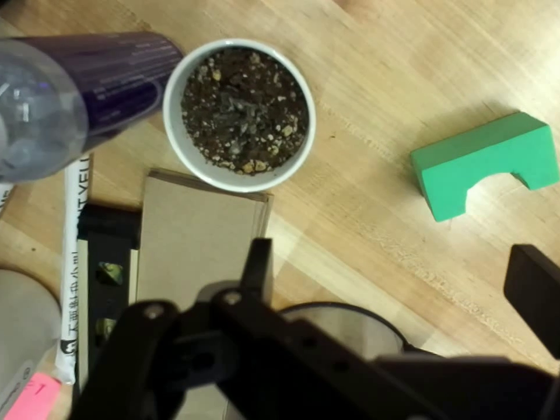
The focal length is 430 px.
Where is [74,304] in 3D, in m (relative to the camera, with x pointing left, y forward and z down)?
(0.158, 0.344, 0.073)

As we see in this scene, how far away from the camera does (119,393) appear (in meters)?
0.082

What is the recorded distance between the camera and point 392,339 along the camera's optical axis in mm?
326

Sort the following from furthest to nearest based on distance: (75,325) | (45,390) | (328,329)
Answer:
1. (45,390)
2. (75,325)
3. (328,329)

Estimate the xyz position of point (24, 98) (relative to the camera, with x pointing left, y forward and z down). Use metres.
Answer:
(0.078, 0.137, -0.034)

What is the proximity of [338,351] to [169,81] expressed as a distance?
0.184 m

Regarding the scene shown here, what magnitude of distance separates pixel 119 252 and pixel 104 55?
0.167m

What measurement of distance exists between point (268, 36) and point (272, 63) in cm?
3.9

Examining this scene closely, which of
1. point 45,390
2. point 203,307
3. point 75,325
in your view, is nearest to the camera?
point 203,307

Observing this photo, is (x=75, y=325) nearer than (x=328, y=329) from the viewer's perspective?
No

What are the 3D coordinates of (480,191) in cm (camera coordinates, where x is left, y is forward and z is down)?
(-13.9, 28.6, -1.3)

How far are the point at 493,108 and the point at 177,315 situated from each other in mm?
242

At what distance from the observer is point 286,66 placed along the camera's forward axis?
22.2 centimetres

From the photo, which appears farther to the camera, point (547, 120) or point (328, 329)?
point (328, 329)

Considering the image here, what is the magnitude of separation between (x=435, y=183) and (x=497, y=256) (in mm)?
101

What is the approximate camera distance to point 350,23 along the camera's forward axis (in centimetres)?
25.3

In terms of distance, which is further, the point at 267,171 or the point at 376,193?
the point at 376,193

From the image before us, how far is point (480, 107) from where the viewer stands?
0.868 ft

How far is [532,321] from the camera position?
136 millimetres

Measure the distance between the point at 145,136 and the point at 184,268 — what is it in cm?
9.6

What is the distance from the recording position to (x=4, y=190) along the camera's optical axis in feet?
1.042

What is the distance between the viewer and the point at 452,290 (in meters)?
0.319

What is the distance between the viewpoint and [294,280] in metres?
0.328
